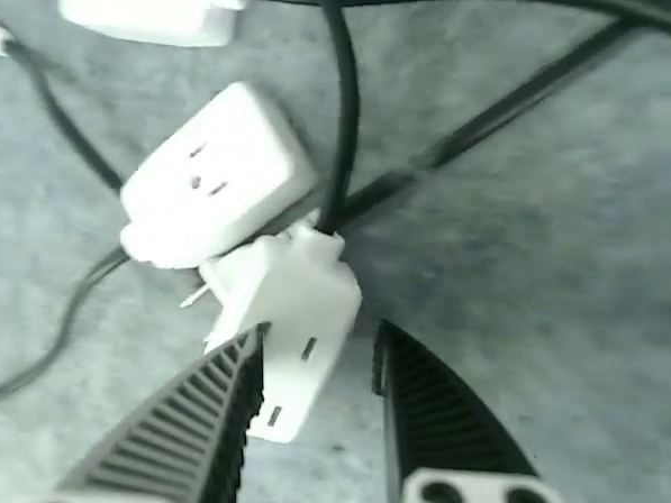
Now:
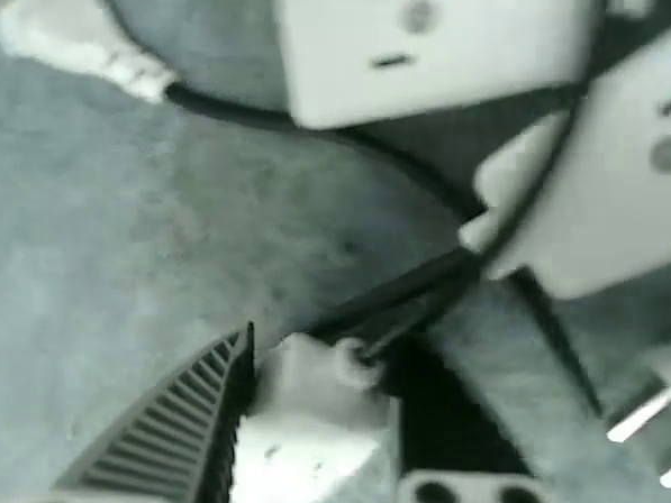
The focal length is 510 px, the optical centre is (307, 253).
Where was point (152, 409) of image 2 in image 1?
on the gripper
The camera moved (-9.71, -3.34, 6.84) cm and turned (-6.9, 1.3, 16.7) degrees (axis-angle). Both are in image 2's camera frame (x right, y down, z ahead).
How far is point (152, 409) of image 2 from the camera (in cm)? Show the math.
Match in image 1: it moves with the camera, so can't triangulate
Estimated depth ≈ 9.4 cm
